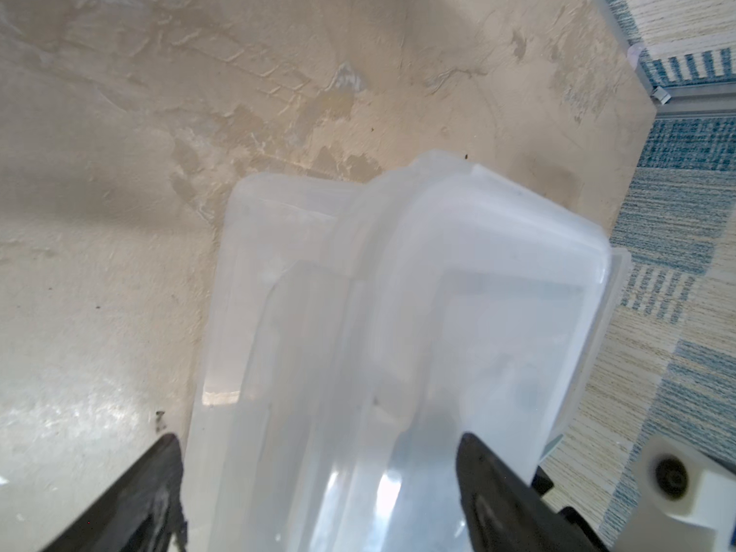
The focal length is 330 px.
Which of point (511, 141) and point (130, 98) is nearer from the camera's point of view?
point (130, 98)

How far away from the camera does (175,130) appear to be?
0.121 meters

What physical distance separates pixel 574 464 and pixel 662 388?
0.579 feet

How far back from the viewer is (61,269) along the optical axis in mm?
108

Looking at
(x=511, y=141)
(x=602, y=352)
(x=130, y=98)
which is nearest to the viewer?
(x=130, y=98)

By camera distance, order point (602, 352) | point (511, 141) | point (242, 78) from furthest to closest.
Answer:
point (602, 352), point (511, 141), point (242, 78)

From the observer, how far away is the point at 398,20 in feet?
0.580

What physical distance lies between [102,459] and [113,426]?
0.052ft

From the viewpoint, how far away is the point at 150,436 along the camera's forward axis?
0.147 meters

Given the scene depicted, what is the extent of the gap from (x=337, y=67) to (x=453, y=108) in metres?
0.097

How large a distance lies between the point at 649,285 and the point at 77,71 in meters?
0.694

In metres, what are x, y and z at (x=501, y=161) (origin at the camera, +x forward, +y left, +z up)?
(0.285, -0.107, 0.089)

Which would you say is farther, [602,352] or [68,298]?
[602,352]

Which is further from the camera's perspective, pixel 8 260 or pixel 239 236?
pixel 239 236

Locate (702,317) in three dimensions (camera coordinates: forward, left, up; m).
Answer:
(0.519, -0.446, -0.050)

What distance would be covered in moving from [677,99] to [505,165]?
415 millimetres

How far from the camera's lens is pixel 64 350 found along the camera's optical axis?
0.377 feet

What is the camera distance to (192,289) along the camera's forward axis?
0.468ft

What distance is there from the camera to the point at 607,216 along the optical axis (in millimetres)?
502

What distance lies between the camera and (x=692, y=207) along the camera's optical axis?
1.736 feet

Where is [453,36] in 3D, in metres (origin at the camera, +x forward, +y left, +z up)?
(0.208, -0.051, 0.140)

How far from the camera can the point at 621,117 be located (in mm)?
429

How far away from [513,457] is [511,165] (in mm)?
228
